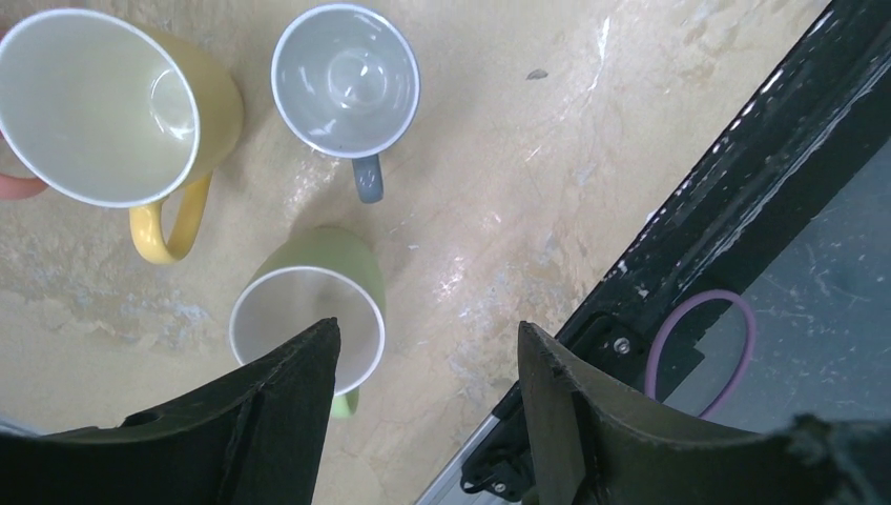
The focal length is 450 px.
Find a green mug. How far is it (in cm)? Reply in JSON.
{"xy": [295, 302], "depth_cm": 28.9}
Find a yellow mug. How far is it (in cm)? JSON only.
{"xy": [122, 109], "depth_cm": 25.1}
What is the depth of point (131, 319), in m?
0.33
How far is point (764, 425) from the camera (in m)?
0.44
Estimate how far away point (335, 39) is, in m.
0.24
